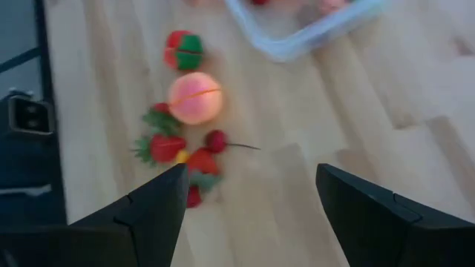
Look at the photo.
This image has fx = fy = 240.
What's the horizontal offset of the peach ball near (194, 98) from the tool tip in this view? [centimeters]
4.9 to the left
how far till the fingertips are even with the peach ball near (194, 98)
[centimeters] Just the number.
12.5
